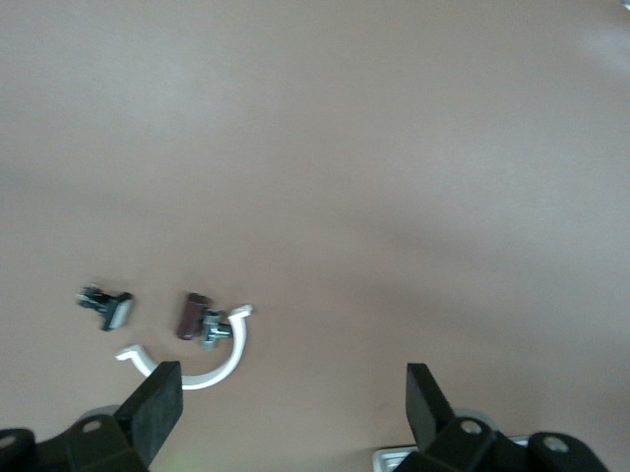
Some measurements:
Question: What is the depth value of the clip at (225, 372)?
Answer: Around 54.9 cm

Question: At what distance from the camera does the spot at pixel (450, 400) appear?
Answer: Around 61.2 cm

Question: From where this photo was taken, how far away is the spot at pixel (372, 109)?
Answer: Around 49.9 cm

